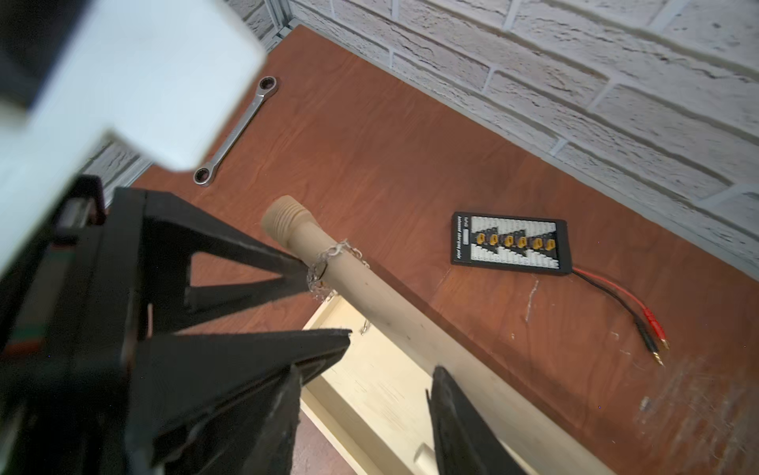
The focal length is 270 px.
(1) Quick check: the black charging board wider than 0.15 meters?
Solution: no
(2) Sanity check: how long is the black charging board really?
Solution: 0.145 meters
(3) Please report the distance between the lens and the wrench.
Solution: 0.442 meters
